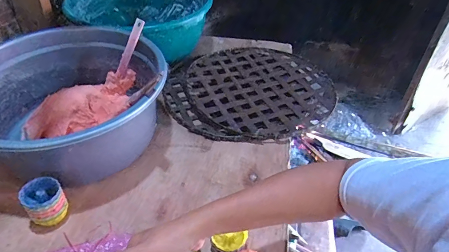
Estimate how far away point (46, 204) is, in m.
0.54
